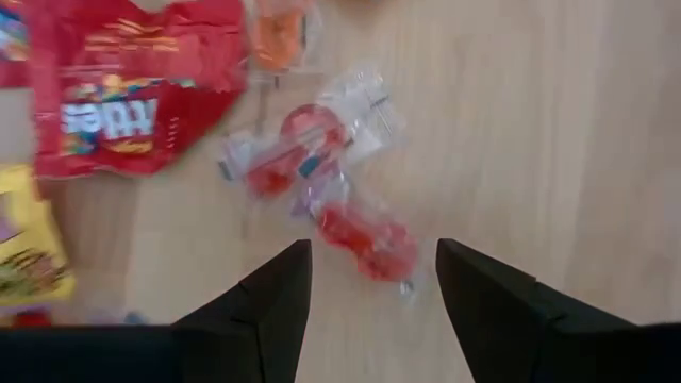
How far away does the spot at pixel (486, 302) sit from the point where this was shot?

I'd estimate 3.0 inches.

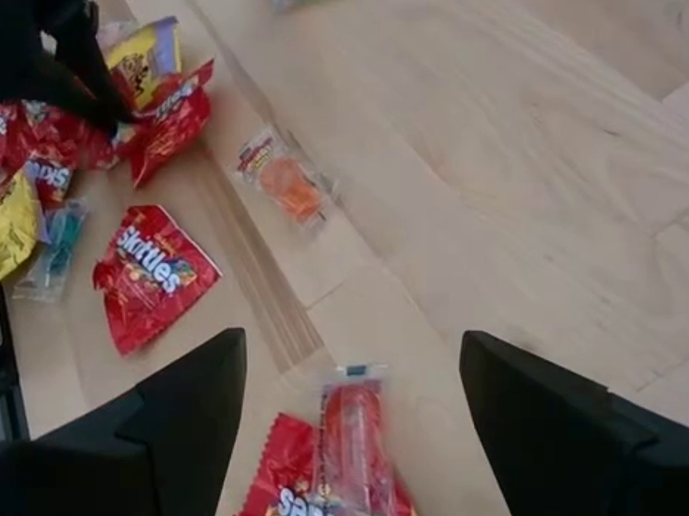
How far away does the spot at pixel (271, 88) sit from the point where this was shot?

I'd estimate 11.9 inches.

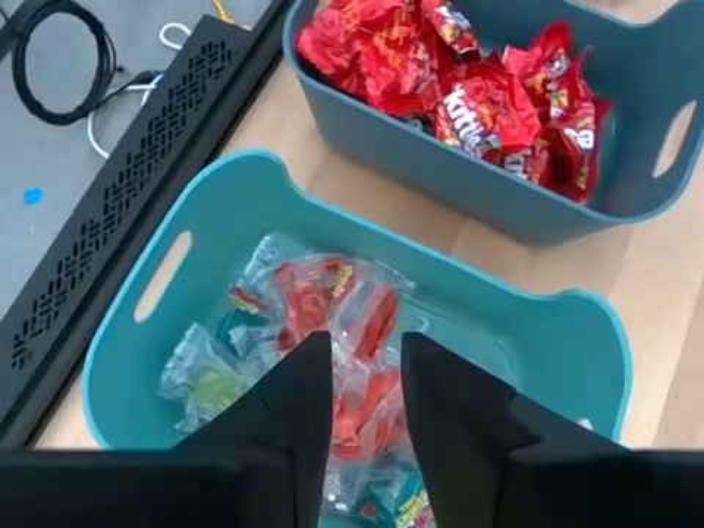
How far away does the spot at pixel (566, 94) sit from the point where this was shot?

I'd estimate 10.5 inches.

